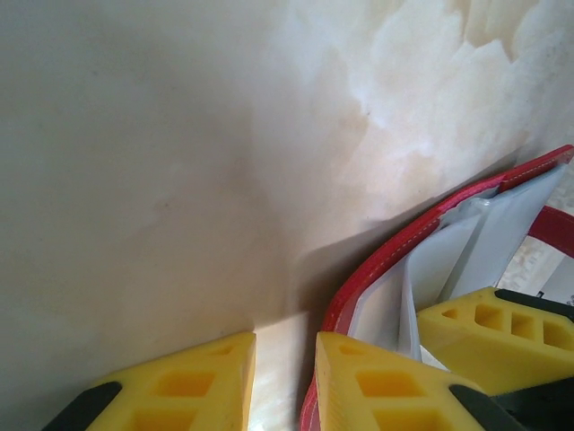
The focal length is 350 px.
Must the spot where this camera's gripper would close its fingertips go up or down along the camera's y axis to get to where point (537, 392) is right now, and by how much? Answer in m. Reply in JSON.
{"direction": "down", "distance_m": 0.032}

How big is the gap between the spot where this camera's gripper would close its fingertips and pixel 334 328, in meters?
0.017

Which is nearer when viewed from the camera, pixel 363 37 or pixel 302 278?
pixel 363 37

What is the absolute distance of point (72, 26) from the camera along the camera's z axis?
3.8 cm

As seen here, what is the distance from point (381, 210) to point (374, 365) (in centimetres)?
4.5

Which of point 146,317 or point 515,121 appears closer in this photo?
point 146,317

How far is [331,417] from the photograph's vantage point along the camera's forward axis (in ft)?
0.233

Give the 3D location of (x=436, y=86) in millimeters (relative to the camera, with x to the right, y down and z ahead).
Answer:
(39, -33, 87)

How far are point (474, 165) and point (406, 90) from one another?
0.212ft

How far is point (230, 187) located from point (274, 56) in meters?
0.023

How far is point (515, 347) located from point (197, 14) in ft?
0.483

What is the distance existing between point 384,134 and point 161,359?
71mm

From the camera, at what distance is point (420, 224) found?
0.112 meters

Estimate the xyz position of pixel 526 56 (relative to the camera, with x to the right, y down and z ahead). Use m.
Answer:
(0.077, -0.051, 0.110)

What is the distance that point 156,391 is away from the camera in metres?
0.065

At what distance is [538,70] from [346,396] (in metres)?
0.129

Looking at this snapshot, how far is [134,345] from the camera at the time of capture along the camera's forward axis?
0.221 ft

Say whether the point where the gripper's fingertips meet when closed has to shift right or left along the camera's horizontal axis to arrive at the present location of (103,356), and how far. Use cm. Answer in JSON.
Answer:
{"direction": "left", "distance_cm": 3.3}

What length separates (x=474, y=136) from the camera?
0.380ft

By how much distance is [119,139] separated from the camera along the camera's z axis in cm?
4.7

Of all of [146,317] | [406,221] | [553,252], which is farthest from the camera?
[553,252]

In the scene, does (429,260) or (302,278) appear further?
(429,260)

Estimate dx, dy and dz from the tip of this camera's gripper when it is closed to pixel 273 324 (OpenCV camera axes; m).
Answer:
(-0.003, -0.005, 0.002)

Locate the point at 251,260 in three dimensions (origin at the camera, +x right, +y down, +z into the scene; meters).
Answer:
(-0.006, 0.009, 0.077)

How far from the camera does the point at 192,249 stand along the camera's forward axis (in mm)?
64

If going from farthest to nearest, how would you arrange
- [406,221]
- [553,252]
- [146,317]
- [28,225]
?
1. [553,252]
2. [406,221]
3. [146,317]
4. [28,225]

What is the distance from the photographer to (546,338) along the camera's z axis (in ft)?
0.446
